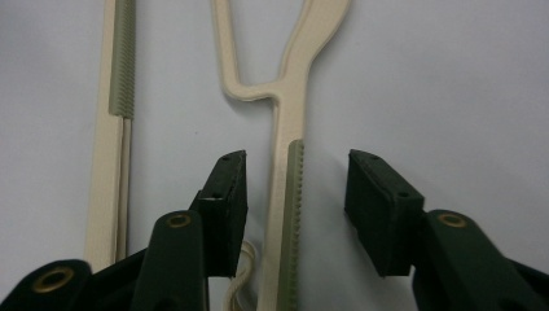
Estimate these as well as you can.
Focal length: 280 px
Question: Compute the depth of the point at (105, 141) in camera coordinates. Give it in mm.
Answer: 128 millimeters

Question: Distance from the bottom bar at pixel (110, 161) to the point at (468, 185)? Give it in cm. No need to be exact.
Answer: 15 centimeters

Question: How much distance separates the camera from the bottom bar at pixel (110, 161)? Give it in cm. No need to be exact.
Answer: 12 centimeters

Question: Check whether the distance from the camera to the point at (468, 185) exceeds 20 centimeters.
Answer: nope

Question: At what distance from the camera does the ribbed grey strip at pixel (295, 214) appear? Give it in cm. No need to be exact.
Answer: 11 centimeters

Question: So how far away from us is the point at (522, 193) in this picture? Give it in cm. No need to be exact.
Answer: 11 centimeters

